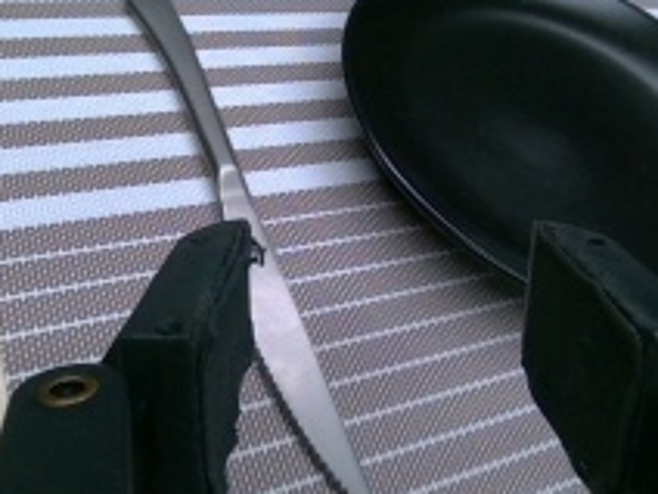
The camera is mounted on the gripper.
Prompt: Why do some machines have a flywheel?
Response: A flywheel stores energy as it spins, which helps keep the machine's speed steady.

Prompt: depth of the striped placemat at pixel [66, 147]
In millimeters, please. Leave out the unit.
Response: 237

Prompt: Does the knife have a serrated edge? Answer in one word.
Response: Yes

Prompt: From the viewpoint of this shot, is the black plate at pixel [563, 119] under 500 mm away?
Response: yep

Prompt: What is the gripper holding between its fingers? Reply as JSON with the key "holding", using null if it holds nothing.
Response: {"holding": null}

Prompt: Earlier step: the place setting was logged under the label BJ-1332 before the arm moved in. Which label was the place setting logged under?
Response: The place setting was logged under the label BJ-1332.

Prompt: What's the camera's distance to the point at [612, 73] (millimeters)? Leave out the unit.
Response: 330

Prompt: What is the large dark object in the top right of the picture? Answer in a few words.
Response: A black plate

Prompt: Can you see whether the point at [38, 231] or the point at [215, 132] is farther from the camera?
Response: point at [215, 132]

